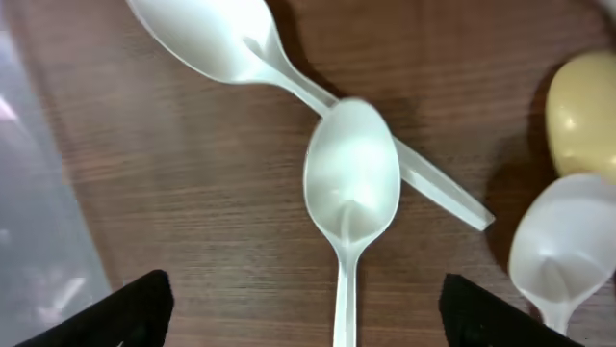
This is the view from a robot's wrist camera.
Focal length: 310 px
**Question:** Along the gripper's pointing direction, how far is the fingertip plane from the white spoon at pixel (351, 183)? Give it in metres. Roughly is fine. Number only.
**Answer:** 0.03

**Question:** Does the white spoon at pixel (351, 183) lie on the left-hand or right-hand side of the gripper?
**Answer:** right

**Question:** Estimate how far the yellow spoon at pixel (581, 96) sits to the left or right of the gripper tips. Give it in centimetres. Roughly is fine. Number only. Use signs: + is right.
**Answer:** +9

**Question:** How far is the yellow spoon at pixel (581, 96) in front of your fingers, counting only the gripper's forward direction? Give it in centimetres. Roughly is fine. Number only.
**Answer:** 4

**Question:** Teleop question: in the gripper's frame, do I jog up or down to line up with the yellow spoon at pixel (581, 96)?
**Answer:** up

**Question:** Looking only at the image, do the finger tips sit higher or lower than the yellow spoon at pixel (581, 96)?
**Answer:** lower

